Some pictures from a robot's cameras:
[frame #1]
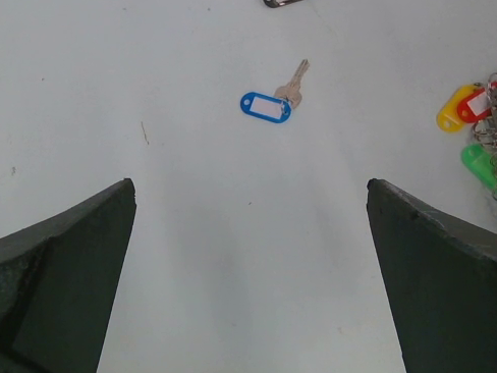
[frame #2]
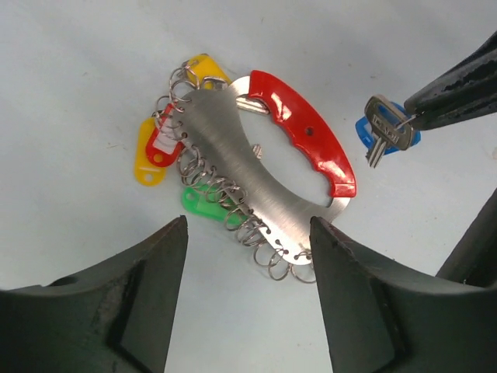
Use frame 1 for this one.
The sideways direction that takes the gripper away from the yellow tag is left.
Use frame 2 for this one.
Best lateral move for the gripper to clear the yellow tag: right.
